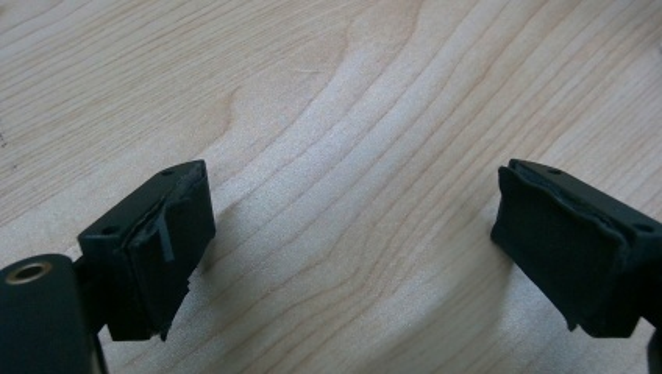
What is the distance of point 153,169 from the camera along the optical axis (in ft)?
0.353

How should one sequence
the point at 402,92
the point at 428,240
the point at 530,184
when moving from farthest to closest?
the point at 402,92 > the point at 428,240 > the point at 530,184

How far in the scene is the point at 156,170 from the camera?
10.8 cm

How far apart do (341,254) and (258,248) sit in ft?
0.078

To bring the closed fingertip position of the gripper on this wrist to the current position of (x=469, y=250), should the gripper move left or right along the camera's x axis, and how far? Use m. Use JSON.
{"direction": "right", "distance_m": 0.035}

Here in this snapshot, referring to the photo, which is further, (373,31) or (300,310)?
(373,31)

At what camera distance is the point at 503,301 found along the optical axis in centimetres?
9.2

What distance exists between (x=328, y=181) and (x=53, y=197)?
0.085 meters

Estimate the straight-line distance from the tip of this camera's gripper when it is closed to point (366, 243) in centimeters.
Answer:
2.4

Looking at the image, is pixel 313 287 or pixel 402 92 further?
pixel 402 92

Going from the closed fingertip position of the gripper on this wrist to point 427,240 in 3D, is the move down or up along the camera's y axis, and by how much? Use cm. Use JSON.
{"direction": "down", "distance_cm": 2.0}

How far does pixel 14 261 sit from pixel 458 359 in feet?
0.410

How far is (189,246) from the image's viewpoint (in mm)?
78

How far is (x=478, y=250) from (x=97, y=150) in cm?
12.4

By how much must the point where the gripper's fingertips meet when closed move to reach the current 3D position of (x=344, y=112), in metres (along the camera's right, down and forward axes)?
(0.000, -0.021, 0.009)

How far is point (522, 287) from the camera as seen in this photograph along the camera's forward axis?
0.093 metres

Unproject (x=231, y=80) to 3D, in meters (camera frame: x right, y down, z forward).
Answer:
(-0.036, -0.039, 0.122)

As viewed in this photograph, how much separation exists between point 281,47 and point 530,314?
120mm

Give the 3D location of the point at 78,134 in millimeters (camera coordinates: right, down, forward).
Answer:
(-85, -18, 113)

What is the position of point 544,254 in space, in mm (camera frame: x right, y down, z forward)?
(47, 15, 74)

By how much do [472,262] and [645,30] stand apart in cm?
12.4

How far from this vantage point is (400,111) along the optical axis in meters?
0.117

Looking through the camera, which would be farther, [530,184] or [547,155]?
[547,155]

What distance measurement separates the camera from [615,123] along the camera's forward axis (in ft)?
0.379

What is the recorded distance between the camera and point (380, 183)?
0.106 metres

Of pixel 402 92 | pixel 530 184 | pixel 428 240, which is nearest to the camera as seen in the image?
pixel 530 184

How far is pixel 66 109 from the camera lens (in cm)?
11.7
